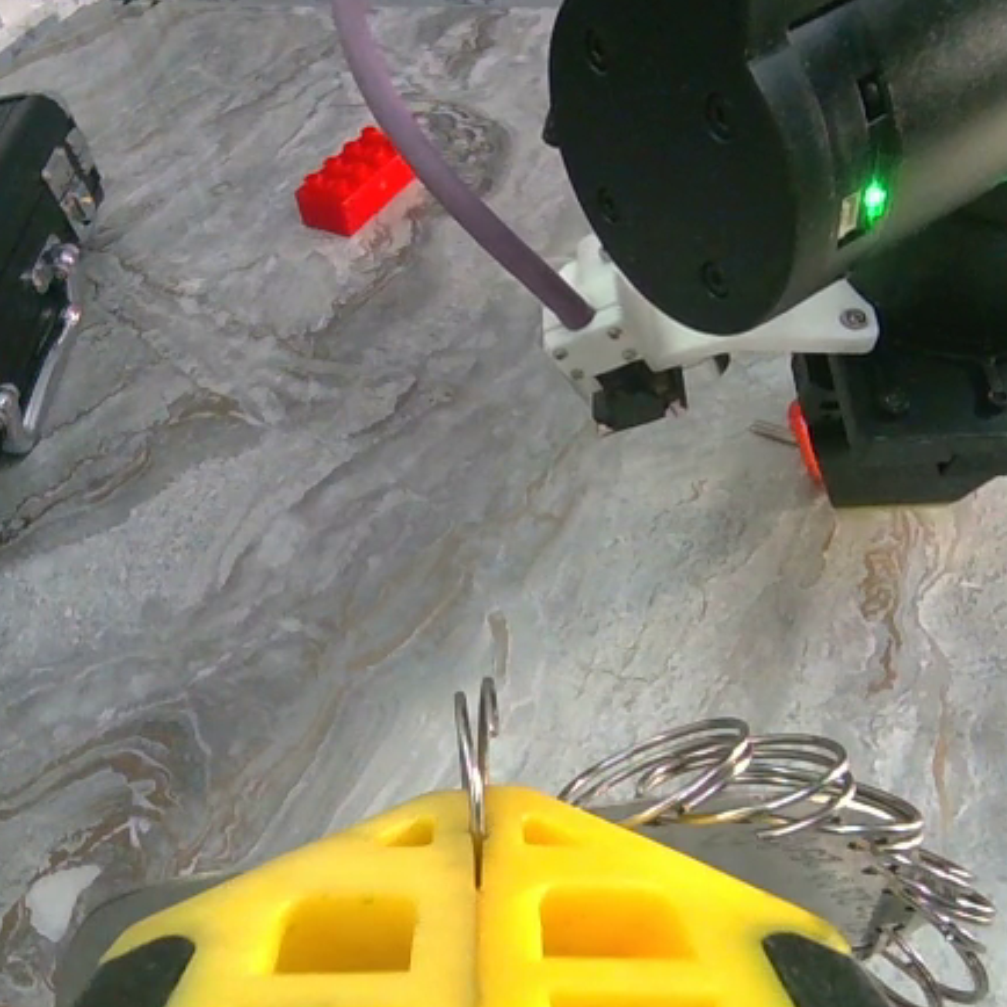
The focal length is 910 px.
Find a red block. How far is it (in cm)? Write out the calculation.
Pixel: (351, 186)
Edges: (328, 161), (374, 213)
Apparent size = √((374 - 328)² + (213 - 161)²) = 69 px
Physical size ≈ 3.5 cm
Depth = focal length × physical size / apparent size = 910 × 3.5 / 69 = 46.2 cm
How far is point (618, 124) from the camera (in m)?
0.141
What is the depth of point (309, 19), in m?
0.635
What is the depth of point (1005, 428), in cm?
20.2
